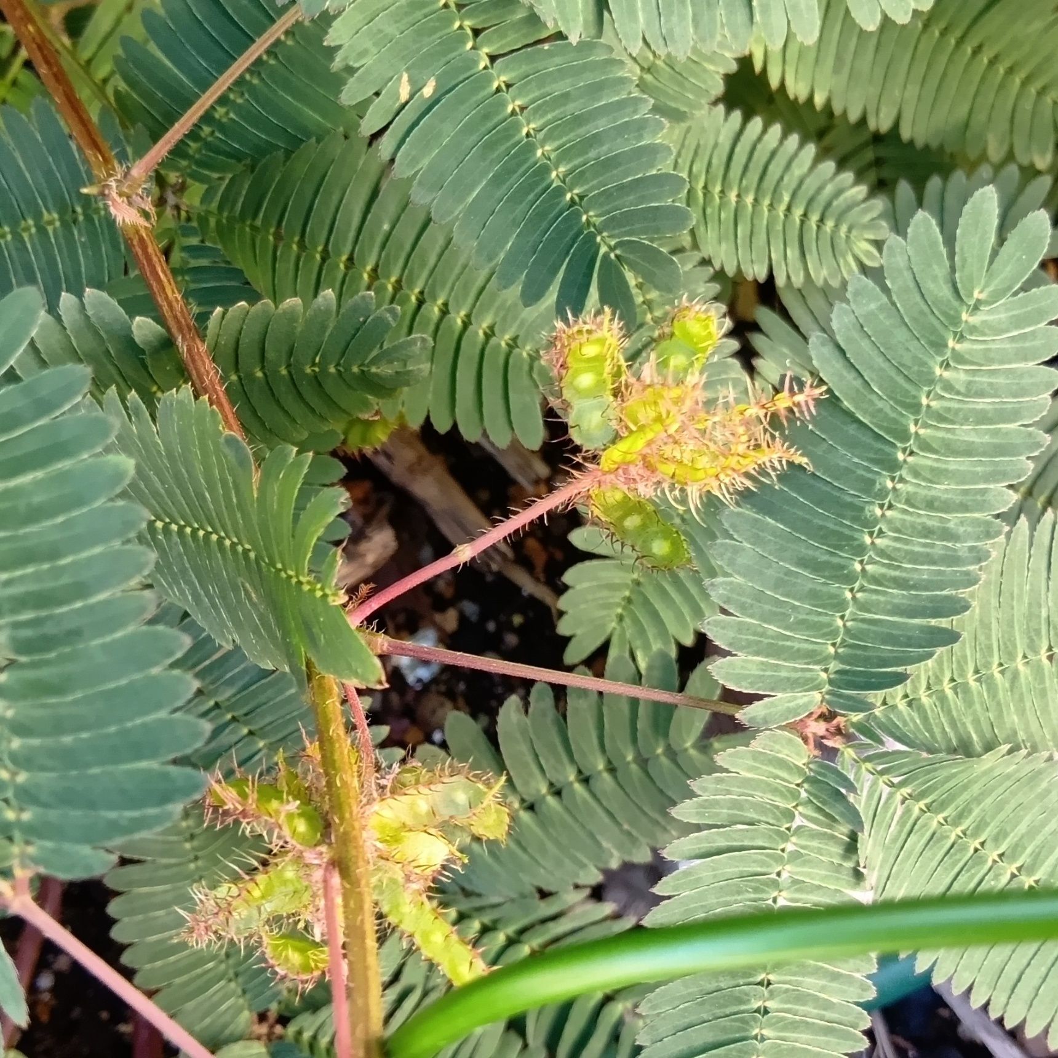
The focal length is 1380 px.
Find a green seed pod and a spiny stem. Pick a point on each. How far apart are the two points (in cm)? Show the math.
Green seed pod: at (588, 377), depth ≈ 9.1 cm
Spiny stem: at (543, 675), depth ≈ 9.7 cm
Offset in the image plane ≈ 2.1 cm
Depth offset = 9.7 - 9.1 = 0.6 cm
Distance = √(offset in the image plane² + depth offset²) = √(2.1² + 0.6²) = 2.2 cm
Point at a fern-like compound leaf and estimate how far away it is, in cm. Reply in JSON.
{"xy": [400, 269], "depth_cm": 10.8}
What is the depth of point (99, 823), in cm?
7.5
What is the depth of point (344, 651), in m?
0.079
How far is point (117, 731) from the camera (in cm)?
7.5
